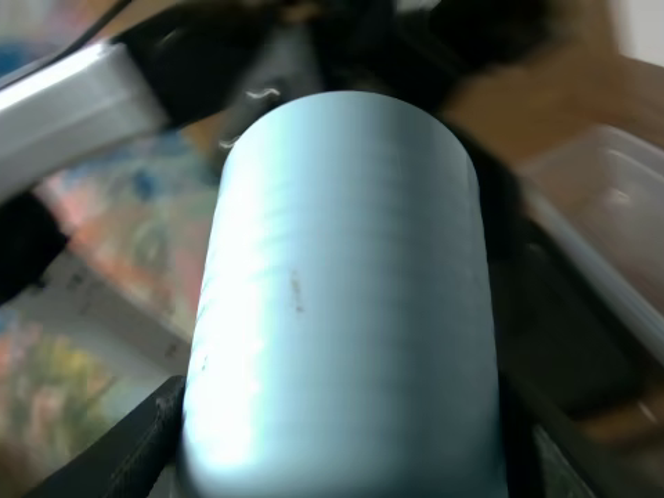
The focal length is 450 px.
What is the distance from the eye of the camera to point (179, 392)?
0.089 m

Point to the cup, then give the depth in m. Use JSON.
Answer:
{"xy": [346, 277], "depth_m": 0.079}

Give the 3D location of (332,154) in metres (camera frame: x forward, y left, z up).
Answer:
(0.092, 0.000, 0.019)

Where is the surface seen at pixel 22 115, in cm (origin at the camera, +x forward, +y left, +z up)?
(25.5, 17.2, 7.5)

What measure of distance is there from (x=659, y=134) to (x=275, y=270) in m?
0.755

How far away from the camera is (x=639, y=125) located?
0.670 meters

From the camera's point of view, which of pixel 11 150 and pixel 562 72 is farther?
pixel 562 72

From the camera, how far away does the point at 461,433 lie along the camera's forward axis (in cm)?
7.3

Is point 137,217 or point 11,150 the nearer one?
point 11,150

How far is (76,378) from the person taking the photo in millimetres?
1139

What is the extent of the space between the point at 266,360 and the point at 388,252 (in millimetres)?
28

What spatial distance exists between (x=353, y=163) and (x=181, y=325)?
1.087 meters

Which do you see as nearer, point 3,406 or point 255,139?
point 255,139

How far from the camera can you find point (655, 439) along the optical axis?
1.196 ft

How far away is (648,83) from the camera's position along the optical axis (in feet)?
2.416

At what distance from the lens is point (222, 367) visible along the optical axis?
0.079m

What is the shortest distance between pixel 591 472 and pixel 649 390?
1.414 feet

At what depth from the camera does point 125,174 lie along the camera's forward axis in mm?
932
